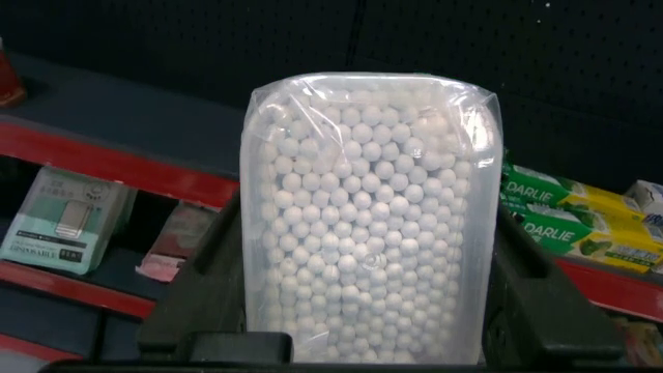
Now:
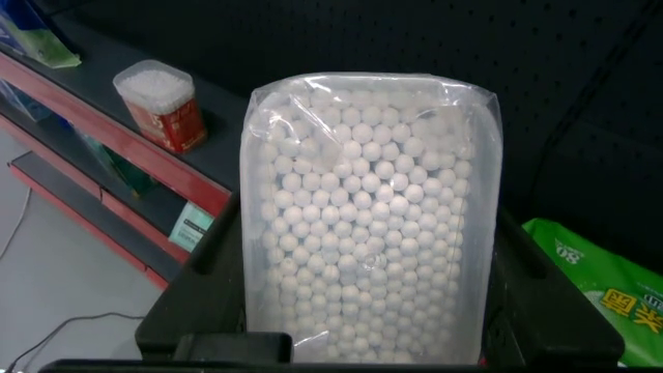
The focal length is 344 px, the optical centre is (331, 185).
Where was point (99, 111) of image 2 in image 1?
out of view
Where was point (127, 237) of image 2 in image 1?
out of view
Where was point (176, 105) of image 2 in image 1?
out of view
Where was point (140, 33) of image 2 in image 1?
out of view
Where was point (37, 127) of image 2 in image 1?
out of view
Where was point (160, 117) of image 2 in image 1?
out of view
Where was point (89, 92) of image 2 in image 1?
out of view
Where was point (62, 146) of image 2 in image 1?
out of view
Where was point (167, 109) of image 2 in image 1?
out of view
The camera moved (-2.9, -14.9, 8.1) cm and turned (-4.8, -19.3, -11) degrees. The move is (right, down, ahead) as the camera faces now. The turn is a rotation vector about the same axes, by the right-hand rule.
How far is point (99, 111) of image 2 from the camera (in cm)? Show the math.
Match in image 1: out of view, so can't triangulate
Depth ≈ 49.0 cm
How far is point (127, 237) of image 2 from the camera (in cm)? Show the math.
Match in image 1: out of view, so can't triangulate
Depth ≈ 115.0 cm
